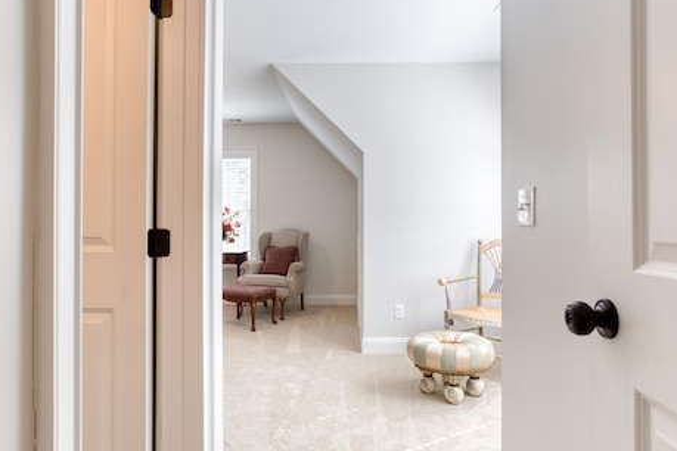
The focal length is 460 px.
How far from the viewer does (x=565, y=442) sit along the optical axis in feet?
3.35

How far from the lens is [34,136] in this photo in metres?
0.64

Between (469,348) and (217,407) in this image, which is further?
(469,348)

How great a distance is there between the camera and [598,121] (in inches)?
33.8

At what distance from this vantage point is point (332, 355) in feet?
12.8

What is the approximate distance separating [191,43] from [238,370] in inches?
104

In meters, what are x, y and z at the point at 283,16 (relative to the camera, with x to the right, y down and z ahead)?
(-0.37, -1.40, 3.08)

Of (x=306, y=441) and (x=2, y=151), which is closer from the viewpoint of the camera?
(x=2, y=151)

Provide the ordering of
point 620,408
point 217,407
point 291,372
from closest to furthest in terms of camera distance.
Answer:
point 620,408
point 217,407
point 291,372

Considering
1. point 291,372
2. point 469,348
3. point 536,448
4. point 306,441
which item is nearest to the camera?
point 536,448

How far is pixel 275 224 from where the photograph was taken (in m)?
6.38

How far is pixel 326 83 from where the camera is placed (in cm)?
397

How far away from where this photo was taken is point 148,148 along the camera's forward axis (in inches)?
55.9

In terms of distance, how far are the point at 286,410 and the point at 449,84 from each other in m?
2.92

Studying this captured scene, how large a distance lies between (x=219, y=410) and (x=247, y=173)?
202 inches

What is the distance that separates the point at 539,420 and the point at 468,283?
290cm

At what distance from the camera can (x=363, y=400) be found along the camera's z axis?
291cm

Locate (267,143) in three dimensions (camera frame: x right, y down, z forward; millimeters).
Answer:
(-983, -1138, 6383)

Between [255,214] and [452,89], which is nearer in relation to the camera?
[452,89]

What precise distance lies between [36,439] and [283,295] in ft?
15.2

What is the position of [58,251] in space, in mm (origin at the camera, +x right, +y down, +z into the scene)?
(-404, 37, 663)

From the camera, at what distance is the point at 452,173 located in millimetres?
3999

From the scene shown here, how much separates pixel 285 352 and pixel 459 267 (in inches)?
66.1
